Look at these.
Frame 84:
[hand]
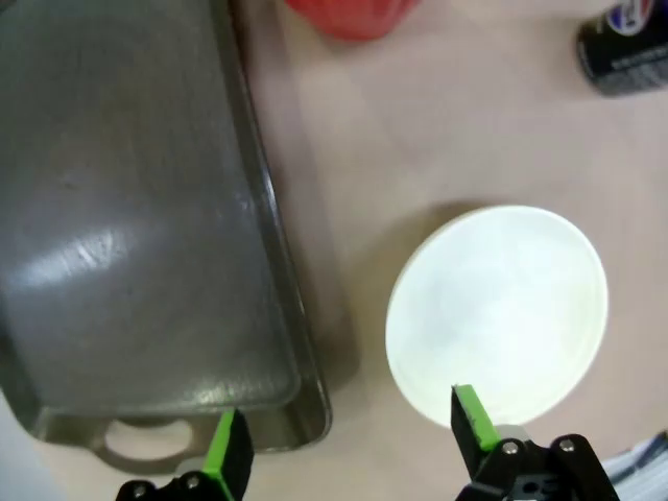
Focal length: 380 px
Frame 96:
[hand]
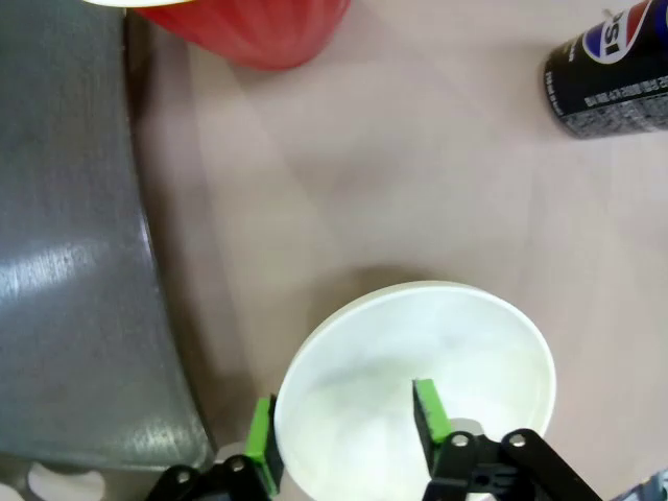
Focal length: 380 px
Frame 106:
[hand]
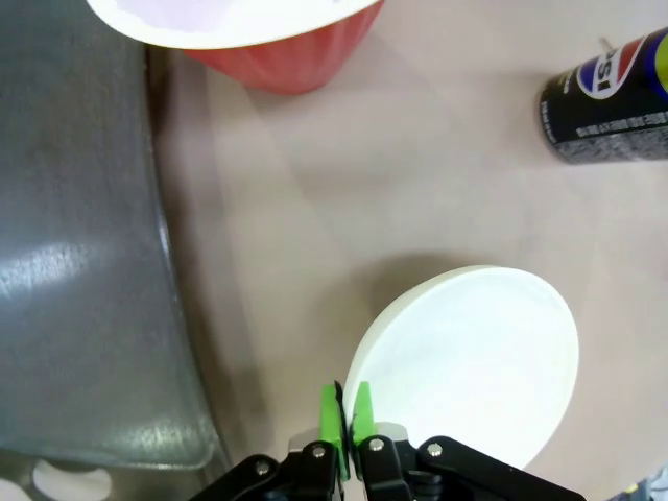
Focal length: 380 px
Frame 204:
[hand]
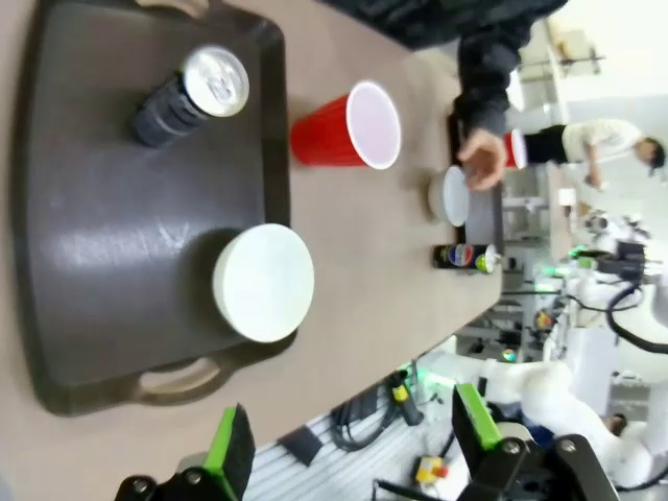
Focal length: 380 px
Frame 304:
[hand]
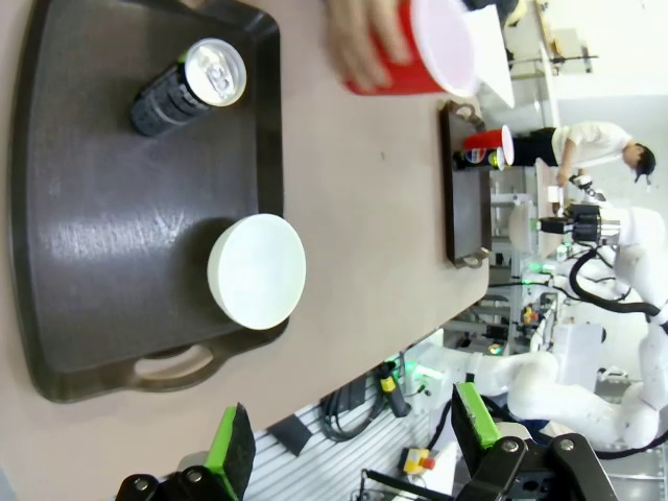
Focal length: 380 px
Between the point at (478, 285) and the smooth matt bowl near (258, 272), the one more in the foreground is the smooth matt bowl near (258, 272).
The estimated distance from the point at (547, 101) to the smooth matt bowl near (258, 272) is 146 inches.
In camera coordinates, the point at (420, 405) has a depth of 41 inches.
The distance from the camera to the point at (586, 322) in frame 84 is 6 inches.
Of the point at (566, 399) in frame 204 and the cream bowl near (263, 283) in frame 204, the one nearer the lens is the cream bowl near (263, 283) in frame 204.
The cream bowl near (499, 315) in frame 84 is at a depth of 6 inches.
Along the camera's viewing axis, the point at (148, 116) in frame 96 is 6 inches out.
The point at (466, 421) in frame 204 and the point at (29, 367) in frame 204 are 12 inches apart.
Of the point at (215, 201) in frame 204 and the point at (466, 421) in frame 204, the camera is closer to the point at (466, 421) in frame 204.
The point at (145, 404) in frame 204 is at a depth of 11 inches.
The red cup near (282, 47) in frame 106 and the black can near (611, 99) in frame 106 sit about 5 inches from each other.
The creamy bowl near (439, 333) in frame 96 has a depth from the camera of 5 inches.
